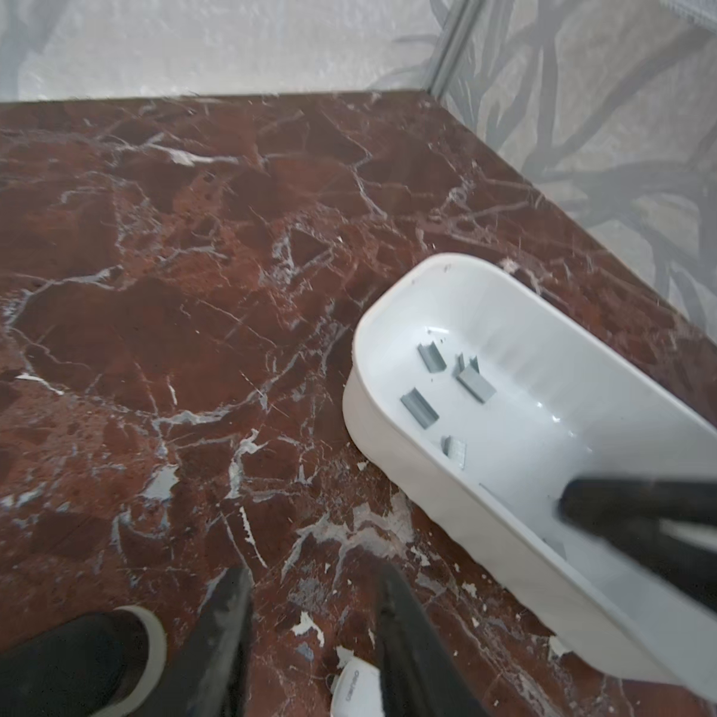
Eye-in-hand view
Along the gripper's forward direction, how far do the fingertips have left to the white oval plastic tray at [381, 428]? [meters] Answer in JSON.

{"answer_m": 0.117}

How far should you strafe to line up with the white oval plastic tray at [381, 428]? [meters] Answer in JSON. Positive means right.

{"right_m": 0.039}

